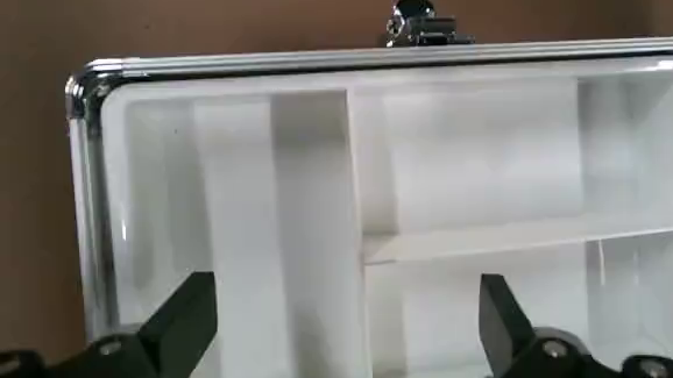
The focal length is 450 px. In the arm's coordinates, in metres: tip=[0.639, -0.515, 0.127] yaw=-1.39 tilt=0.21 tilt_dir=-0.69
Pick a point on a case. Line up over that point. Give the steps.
Case: at (347, 187)
Spot straight below the gripper: (341, 247)
Gap right in the picture ≈ 0.003 m
Gap up in the picture ≈ 0.026 m
Picture right, in the arm's axes = (cos(yaw), sin(yaw)) = (cos(-1.39), sin(-1.39)) = (0.180, -0.984)
Picture up, in the arm's axes = (-sin(yaw), cos(yaw)) = (0.984, 0.180)
Move = gap right × picture right + gap up × picture up = 0.003 × (0.180, -0.984) + 0.026 × (0.984, 0.180) = (0.026, 0.002) m
Target = tip + move = (0.639, -0.515) + (0.026, 0.002) = (0.665, -0.513) m
Distance to move = √(0.026² + 0.002²) = 0.026 m
Already lined up (within 0.02 m)? 0.026 ≥ 0.02, so no
